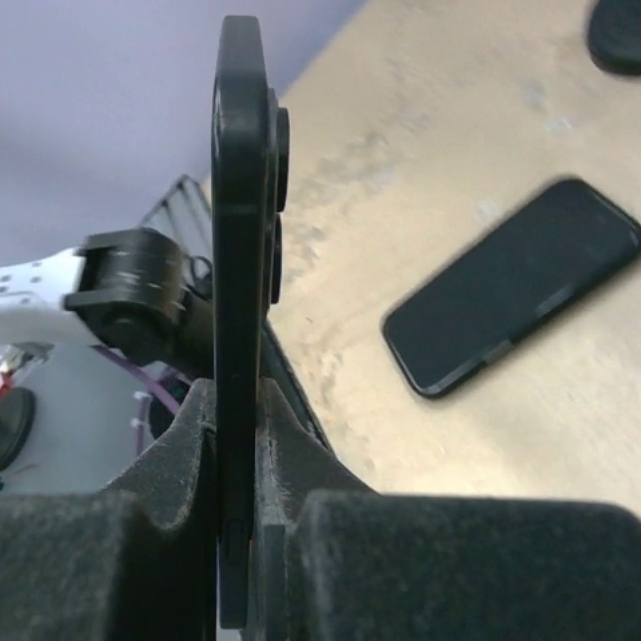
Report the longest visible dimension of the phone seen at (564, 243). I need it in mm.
150
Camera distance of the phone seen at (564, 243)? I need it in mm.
327
